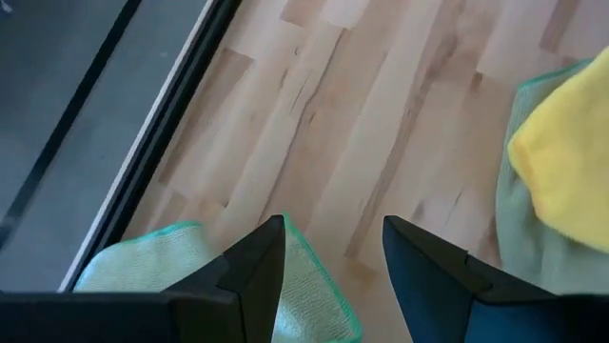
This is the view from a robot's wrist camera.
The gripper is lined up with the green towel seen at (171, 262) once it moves 117 mm left and 91 mm down.
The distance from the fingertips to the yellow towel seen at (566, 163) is 213 mm.
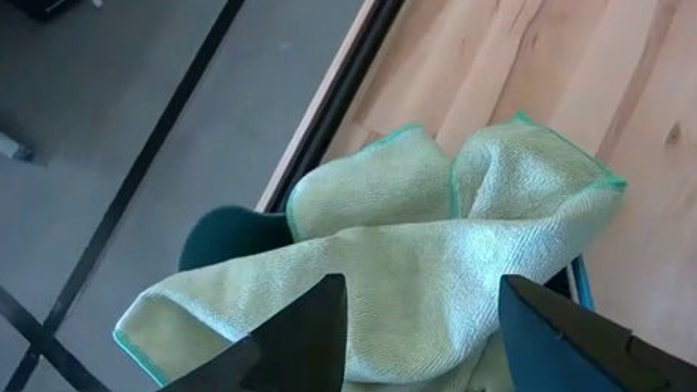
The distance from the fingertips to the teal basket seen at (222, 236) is 288 mm.
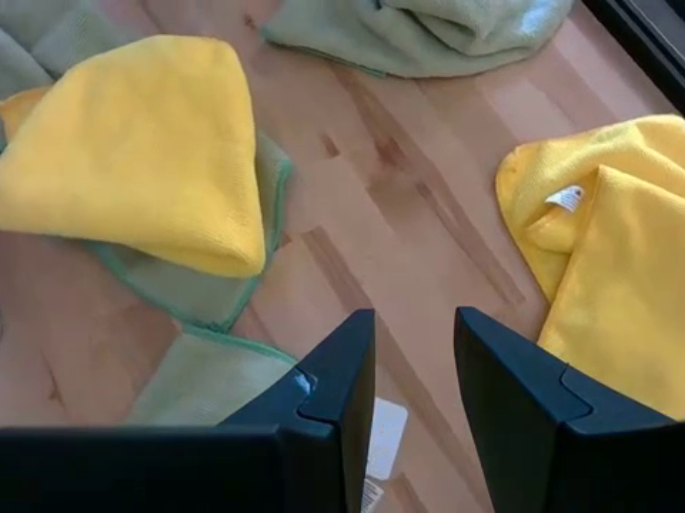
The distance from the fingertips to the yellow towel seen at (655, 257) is 287 mm.
